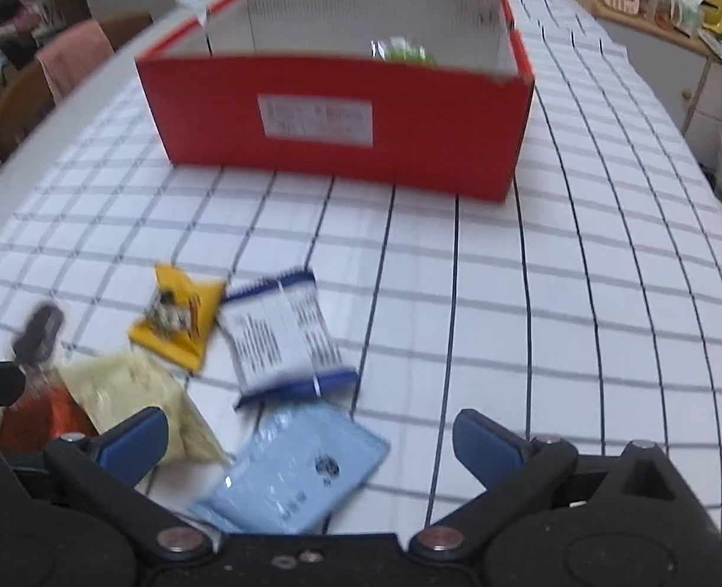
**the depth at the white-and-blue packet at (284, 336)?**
~23.3 centimeters

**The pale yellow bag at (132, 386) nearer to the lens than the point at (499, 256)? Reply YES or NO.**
YES

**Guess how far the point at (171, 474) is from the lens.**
~20.1 centimeters

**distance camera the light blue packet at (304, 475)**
~19.1 centimeters

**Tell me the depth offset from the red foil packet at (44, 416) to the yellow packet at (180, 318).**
~7.3 centimeters

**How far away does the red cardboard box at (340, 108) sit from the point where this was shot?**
~27.6 centimeters

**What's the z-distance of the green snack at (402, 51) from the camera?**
~35.4 centimeters

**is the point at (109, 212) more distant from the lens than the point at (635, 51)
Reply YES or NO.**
NO

